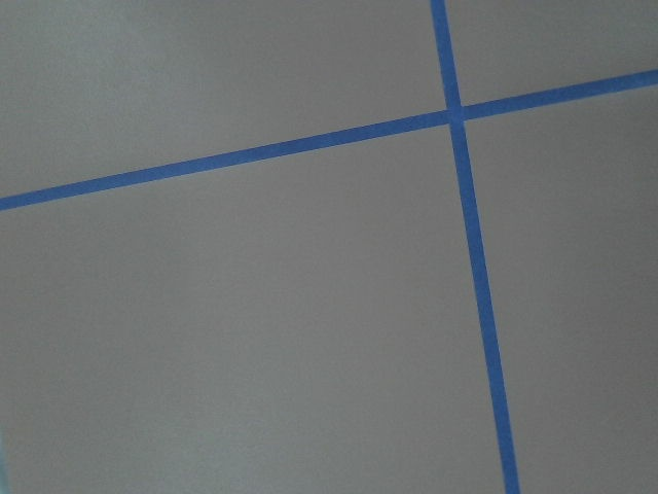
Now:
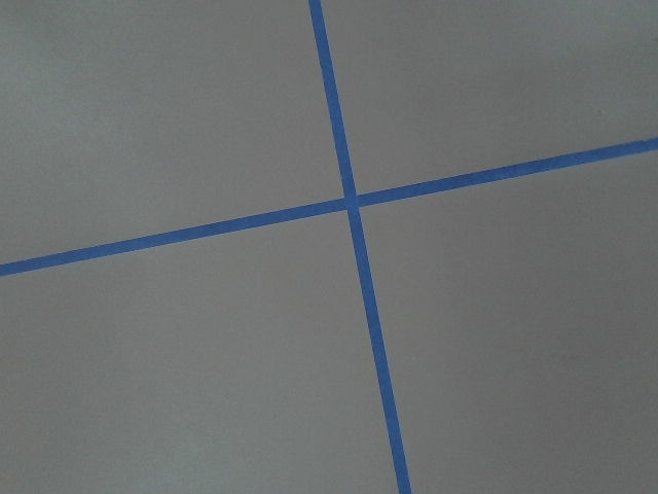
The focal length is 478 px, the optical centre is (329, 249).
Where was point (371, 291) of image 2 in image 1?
[475, 220]
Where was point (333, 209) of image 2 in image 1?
[434, 123]
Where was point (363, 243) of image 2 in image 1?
[467, 163]
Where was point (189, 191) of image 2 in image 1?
[266, 104]
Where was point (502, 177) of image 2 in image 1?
[640, 85]
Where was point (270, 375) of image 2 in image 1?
[354, 313]
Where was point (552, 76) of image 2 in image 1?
out of view
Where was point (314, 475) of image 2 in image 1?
[401, 427]
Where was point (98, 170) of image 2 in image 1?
[164, 80]
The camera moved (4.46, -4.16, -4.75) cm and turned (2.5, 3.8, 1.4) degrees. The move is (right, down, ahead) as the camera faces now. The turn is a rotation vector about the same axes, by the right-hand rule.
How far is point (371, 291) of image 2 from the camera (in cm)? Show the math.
In image 1: (475, 220)
Lens distortion: small
Corrected for the turn = (475, 220) rotated by (-2.5, -3.8, -1.4) degrees = (440, 238)
Disparity in x = 440 - 371 = 69 px
Pixels from centre = 440 - 329 = 111 px
Depth = (focal length · move right - pixels from centre · move ahead) / disparity = (478 · 4.46 - 111 · (-4.75)) / 69 = (2131.88 - (-527.25)) / 69 = 2659.13 / 69 = 38.5 cm
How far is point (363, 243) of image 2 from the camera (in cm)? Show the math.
In image 1: (467, 163)
Lens distortion: small
Corrected for the turn = (467, 163) rotated by (-2.5, -3.8, -1.4) degrees = (431, 183)
Disparity in x = 431 - 363 = 68 px
Pixels from centre = 431 - 329 = 102 px
Depth = (focal length · move right - pixels from centre · move ahead) / disparity = (478 · 4.46 - 102 · (-4.75)) / 68 = (2131.88 - (-484.5)) / 68 = 2616.38 / 68 = 38.5 cm
